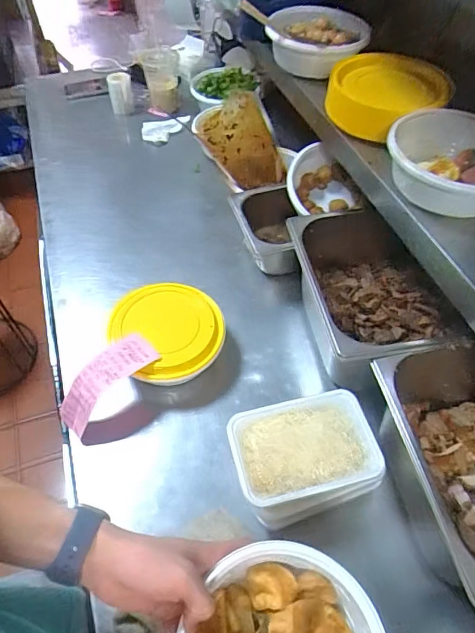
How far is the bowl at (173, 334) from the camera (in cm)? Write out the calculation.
Endpoints: (106, 334), (225, 334)
Real span: about 18.0 cm
Apparent span = 225 - 106 = 119 px
Focal length: about 450 px
Distance from the camera = focal length * real span / apparent span = 450 * 18.0 / 119 = 68.1 cm
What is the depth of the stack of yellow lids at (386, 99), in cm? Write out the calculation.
Endpoints: (324, 97), (452, 96)
Real span: about 18.8 cm
Apparent span = sqrt((452 - 324)^2 + (97 - 96)^2) = 128 px
Distance from the camera = focal length * real span / apparent span = 450 * 18.8 / 128 = 66.1 cm
